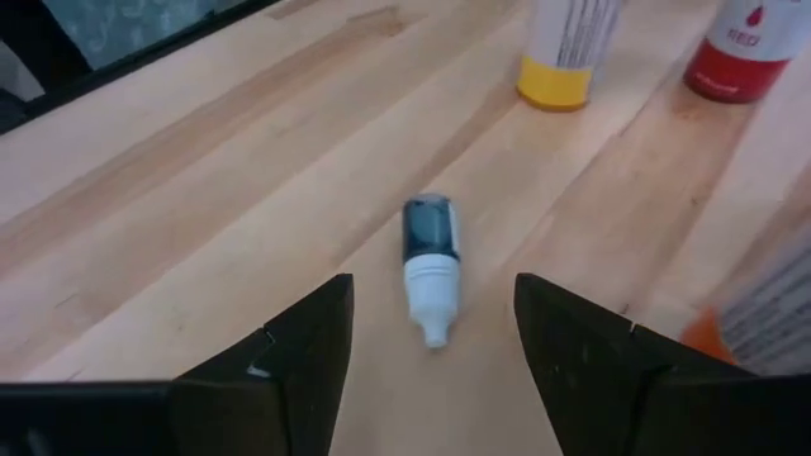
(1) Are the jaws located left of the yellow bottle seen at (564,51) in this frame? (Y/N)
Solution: Y.
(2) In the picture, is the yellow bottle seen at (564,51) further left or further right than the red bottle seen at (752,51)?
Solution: Left.
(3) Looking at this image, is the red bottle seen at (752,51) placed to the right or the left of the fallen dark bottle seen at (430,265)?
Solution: Right.
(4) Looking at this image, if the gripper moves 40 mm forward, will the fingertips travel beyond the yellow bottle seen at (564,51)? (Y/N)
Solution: N.
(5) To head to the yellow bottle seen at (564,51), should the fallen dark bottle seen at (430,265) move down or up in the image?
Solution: Up.
